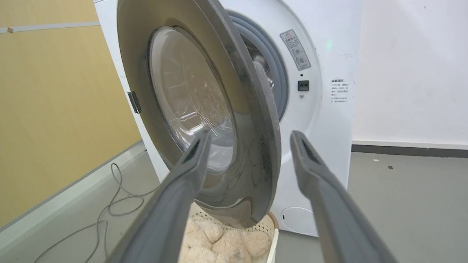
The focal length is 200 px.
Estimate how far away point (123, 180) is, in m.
1.058
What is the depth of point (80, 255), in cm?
67.1
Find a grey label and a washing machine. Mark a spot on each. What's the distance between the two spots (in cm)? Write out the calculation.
Grey label: at (288, 36), depth ≈ 39.1 cm
Washing machine: at (234, 51), depth ≈ 19.4 cm
Gap across the image ≈ 14.2 cm
Depth gap = 39.1 - 19.4 = 19.7 cm
Straight-line distance = √(gap across the image² + depth gap²) = √(14.2² + 19.7²) = 24.3 cm
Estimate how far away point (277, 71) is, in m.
0.427
